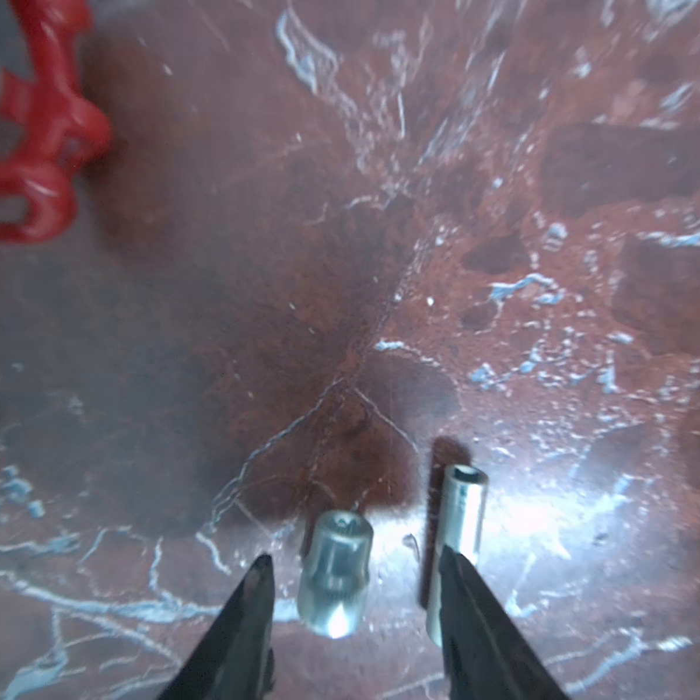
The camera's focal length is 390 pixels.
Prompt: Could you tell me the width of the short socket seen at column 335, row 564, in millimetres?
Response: 17 millimetres.

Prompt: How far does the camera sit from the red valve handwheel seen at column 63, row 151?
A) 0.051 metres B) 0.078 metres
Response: B

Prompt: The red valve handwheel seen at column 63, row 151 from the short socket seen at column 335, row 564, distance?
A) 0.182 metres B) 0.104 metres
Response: B

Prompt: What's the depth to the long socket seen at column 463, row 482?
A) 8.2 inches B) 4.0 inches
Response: B

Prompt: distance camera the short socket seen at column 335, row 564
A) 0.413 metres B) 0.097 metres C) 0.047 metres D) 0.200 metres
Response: B

